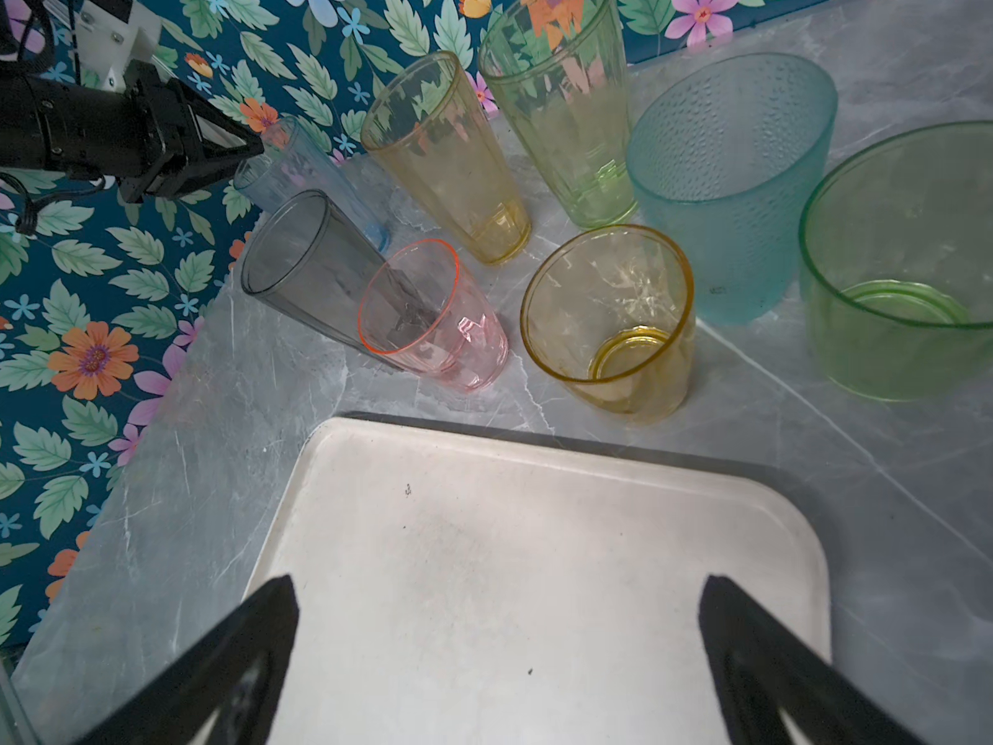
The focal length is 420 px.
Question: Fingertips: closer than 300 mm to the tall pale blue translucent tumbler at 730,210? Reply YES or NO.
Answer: YES

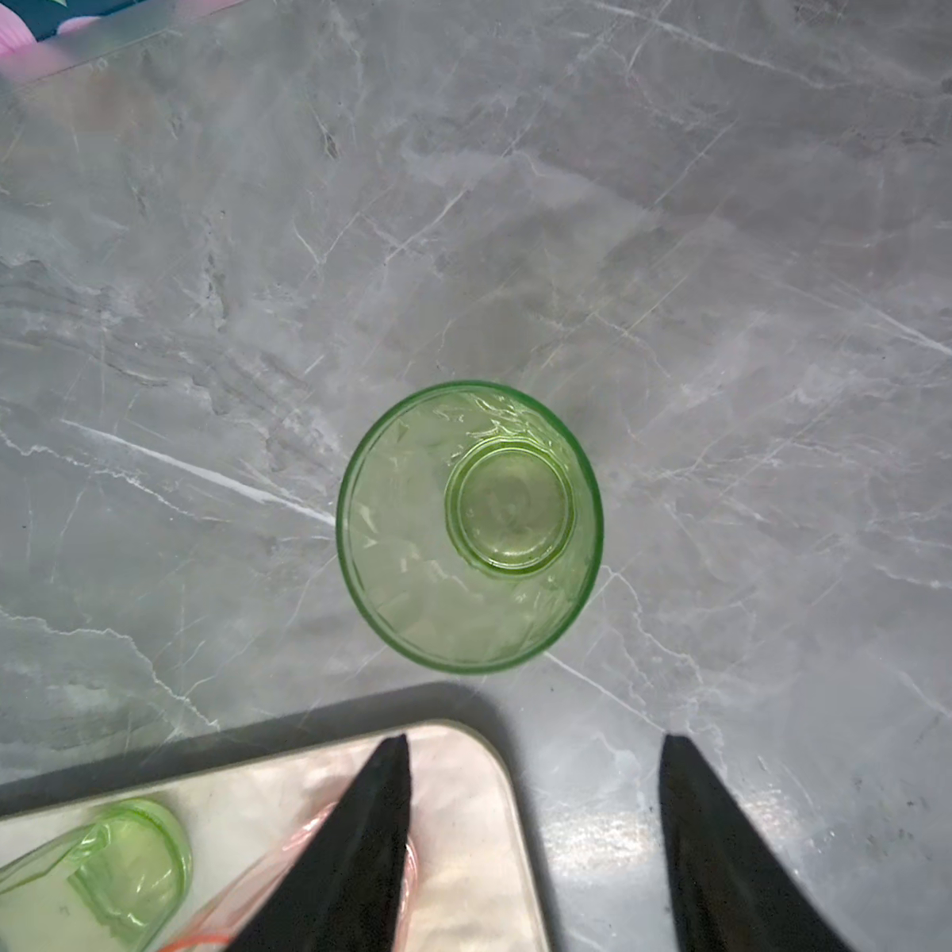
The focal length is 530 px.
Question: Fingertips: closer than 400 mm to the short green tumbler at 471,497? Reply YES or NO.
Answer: YES

